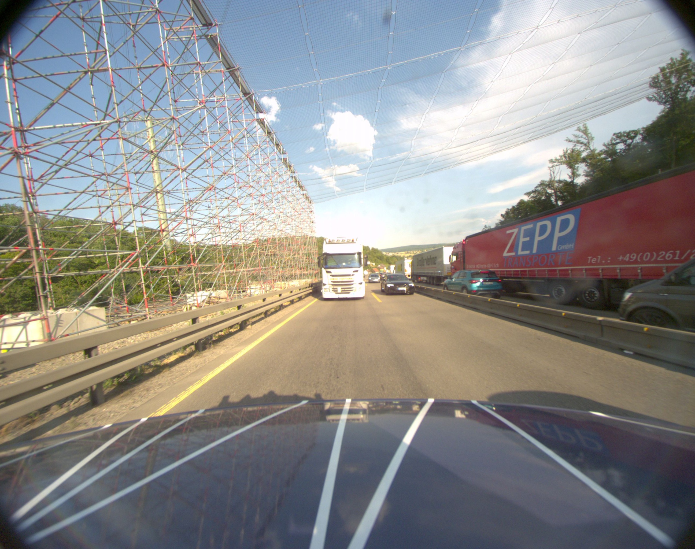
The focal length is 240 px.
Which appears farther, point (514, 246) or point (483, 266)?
point (483, 266)

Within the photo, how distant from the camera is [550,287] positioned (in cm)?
1051

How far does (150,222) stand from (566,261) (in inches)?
664

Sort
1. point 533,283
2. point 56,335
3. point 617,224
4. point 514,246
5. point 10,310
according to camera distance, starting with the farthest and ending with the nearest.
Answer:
point 10,310 → point 514,246 → point 533,283 → point 617,224 → point 56,335

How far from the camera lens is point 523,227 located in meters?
11.9

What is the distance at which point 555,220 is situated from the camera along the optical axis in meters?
10.0

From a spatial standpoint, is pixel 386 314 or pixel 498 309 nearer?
pixel 498 309

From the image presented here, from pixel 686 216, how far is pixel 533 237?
5.16 meters

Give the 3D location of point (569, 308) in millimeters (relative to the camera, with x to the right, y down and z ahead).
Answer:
(8833, 1237, 9786)

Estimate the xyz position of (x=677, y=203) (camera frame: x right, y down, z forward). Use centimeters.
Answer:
(847, -190, 628)

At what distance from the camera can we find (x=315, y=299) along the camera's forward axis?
15.9 m

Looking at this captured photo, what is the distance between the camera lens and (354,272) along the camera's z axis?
15034mm

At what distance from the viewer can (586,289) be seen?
28.8ft

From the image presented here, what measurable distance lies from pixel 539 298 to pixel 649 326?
964 cm

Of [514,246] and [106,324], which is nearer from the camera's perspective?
[106,324]

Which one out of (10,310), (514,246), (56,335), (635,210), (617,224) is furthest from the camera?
(10,310)

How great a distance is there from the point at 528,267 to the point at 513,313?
19.1ft

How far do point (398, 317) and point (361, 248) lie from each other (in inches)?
340

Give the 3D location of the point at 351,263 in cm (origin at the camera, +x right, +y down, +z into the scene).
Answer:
(17, -93, 1649)

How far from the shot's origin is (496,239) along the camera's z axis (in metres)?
14.1

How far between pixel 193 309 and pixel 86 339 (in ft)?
17.0

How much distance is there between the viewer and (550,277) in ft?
33.9

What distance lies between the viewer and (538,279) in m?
11.0
